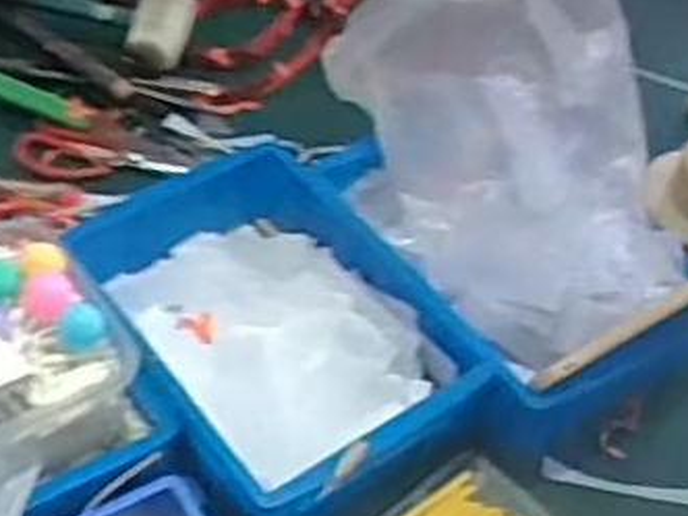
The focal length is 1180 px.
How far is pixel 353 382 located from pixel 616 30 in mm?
349

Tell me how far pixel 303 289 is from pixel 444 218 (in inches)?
4.71

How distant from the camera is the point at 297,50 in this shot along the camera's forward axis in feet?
3.825

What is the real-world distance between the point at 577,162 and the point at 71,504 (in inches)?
17.89

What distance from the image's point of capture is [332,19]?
48.24 inches

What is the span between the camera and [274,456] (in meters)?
0.828

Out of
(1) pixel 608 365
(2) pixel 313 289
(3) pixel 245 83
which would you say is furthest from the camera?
(3) pixel 245 83

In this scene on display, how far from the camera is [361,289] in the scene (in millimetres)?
895

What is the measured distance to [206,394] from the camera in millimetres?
838

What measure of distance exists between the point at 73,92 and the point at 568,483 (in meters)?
0.555

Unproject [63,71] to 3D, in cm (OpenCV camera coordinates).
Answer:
(-25.8, -17.1, 108.3)

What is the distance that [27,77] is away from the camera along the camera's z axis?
3.530 ft

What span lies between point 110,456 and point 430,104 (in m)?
0.395

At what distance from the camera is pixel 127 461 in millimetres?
743

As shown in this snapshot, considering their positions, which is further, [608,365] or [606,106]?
[606,106]

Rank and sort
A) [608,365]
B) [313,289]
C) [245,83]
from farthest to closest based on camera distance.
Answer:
[245,83] > [313,289] > [608,365]

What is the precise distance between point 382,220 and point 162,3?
0.323m

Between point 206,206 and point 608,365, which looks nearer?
point 608,365

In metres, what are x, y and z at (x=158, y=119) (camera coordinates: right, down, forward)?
(-0.170, -0.127, 1.081)

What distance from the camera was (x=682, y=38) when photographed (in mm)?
1300

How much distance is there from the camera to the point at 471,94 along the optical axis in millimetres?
956

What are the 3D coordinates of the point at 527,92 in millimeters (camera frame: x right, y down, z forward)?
(131, -118, 865)
